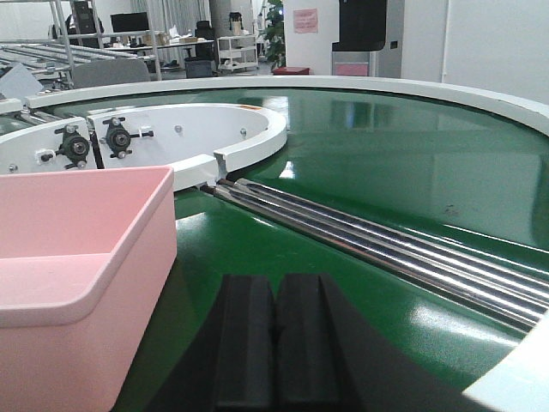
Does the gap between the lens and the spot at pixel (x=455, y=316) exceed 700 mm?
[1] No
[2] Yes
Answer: 1
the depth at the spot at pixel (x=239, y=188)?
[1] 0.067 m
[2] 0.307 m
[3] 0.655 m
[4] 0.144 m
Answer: 3
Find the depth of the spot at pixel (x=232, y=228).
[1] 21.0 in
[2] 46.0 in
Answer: 1
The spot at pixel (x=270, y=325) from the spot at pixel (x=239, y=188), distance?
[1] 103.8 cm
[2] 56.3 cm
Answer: 2
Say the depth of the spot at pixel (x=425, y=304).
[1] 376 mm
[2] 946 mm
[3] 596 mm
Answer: 1
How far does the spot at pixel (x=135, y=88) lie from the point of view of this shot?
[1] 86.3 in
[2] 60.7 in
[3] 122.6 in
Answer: 2
